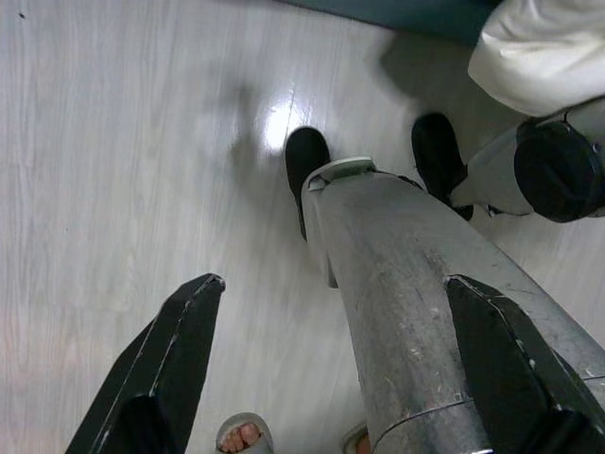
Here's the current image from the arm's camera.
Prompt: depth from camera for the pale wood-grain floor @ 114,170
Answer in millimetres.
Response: 597 millimetres

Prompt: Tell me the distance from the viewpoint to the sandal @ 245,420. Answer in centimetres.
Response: 69.6 centimetres

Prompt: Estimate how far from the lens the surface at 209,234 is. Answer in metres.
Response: 0.629 metres

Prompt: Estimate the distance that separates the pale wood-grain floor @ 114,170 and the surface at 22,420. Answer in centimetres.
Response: 46.2 centimetres

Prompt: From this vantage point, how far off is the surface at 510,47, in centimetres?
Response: 29.8 centimetres

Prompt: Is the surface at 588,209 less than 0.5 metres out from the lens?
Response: Yes

